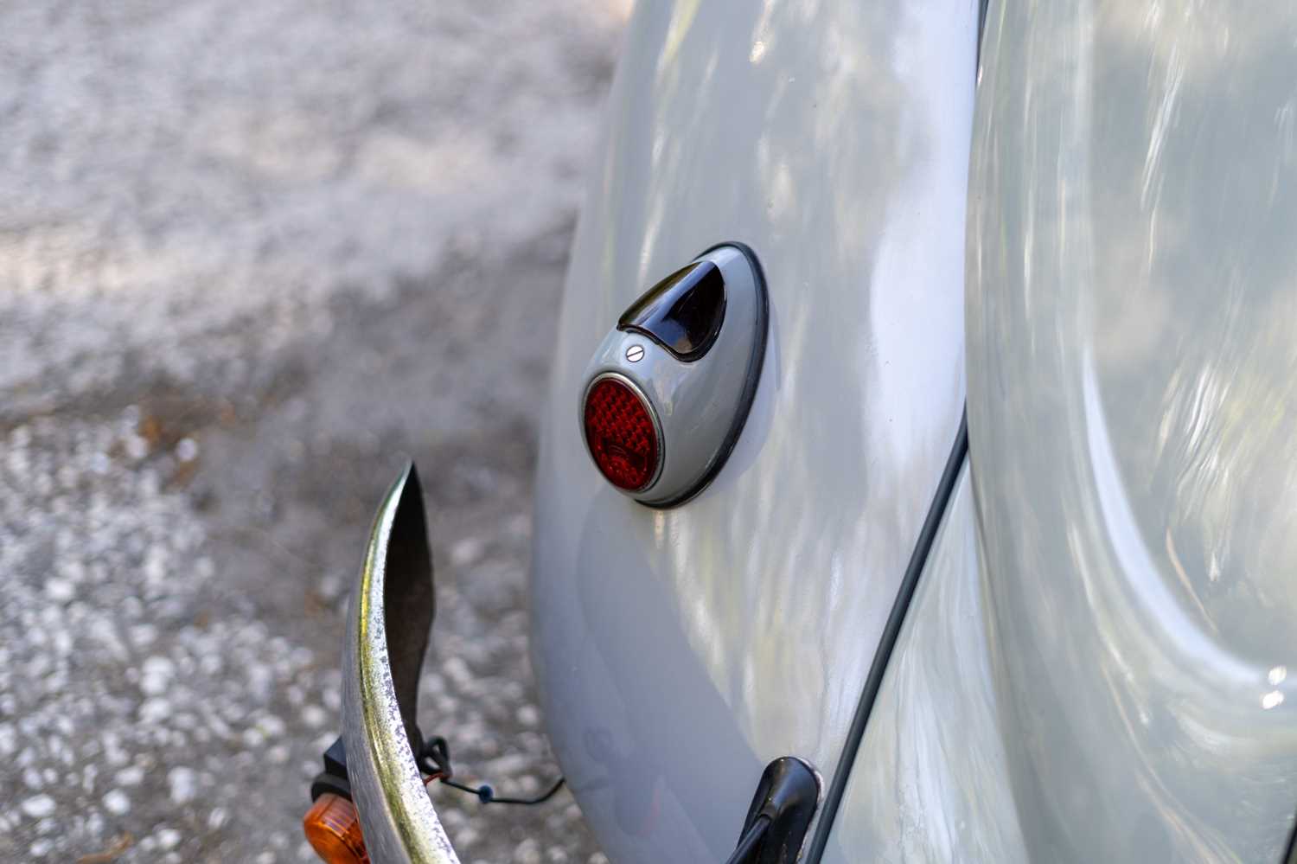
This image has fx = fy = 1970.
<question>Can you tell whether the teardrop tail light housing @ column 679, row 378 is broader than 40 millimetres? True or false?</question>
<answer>true</answer>
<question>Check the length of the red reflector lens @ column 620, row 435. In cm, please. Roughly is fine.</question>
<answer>It measures roughly 6 centimetres.</answer>
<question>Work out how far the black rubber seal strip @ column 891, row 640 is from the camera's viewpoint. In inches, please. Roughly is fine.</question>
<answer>Close to 36 inches.</answer>
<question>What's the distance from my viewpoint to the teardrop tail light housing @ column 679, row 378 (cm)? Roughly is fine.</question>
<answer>About 98 centimetres.</answer>
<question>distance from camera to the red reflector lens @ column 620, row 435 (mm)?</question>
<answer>Looks like 997 millimetres.</answer>
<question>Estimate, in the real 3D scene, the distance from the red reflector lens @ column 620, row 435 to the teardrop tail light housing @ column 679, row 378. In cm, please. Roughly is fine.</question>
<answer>Roughly 4 centimetres in a straight line.</answer>
